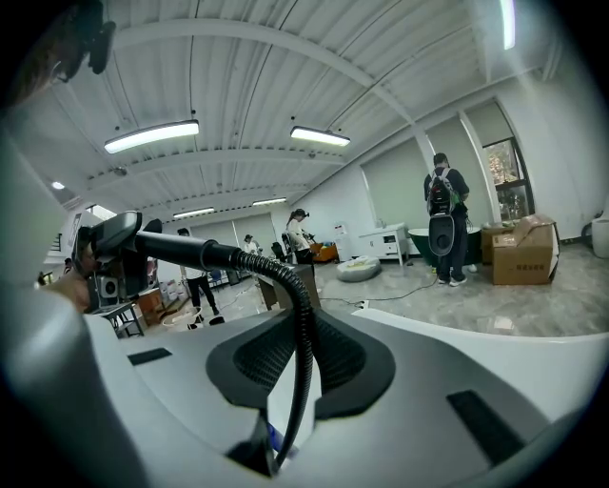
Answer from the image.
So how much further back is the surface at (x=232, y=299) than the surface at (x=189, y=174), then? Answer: 0.87 meters.
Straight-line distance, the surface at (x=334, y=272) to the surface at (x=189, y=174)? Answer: 3.78 meters.
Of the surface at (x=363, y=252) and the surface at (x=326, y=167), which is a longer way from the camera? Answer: The surface at (x=326, y=167).
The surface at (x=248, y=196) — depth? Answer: 3.91 meters.
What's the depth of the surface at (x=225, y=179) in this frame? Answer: 2.93 meters.
